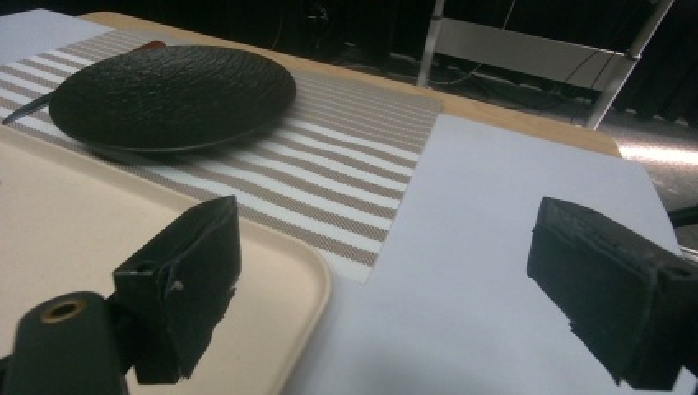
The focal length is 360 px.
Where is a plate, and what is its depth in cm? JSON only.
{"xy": [173, 97], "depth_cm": 34.4}
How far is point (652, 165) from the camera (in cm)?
151.3
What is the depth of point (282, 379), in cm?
16.2
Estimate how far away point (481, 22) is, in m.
1.707
